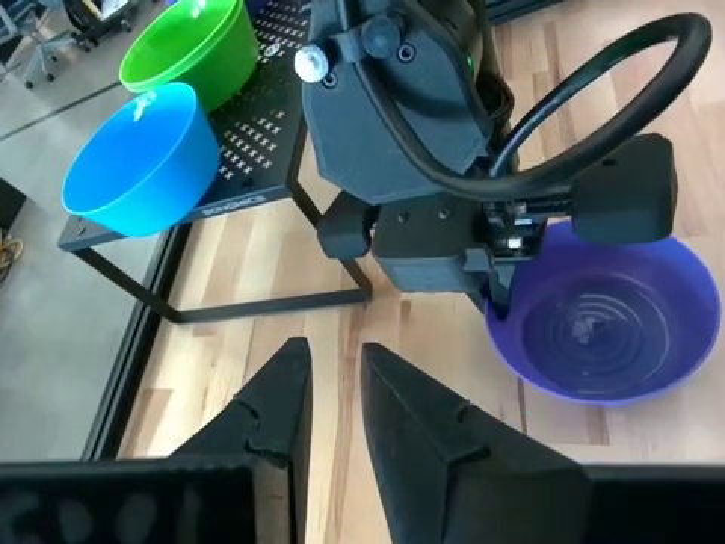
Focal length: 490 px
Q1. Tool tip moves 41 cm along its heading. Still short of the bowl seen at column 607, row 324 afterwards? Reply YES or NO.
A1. NO.

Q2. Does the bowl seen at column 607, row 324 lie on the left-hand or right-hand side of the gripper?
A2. Right.

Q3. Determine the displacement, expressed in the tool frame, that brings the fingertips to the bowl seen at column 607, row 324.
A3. 18.6 cm right, 7.6 cm down, 18.0 cm forward.

